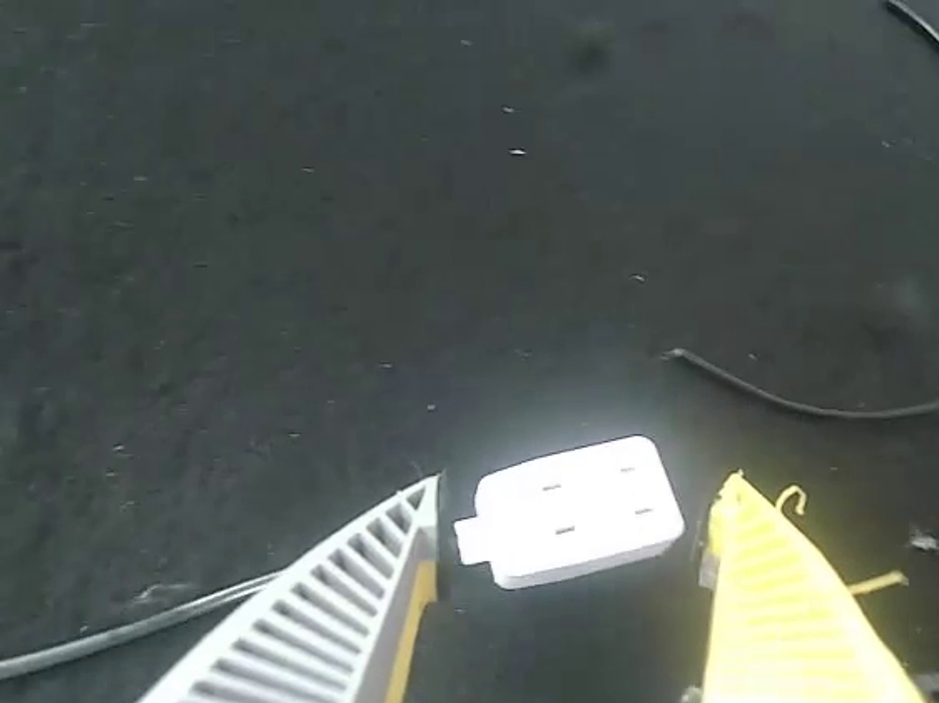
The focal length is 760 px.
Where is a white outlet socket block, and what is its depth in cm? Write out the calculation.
Pixel: (585, 510)
Opposite edges: (550, 457), (581, 574)
Size in the image = sqrt((581 - 550)**2 + (574 - 457)**2) = 121 px
Physical size ~ 3.2 cm
Depth = focal length * physical size / size in the image = 760 * 3.2 / 121 = 20.1 cm
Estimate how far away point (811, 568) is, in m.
0.10
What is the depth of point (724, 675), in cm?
8.6
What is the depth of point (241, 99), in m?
0.29
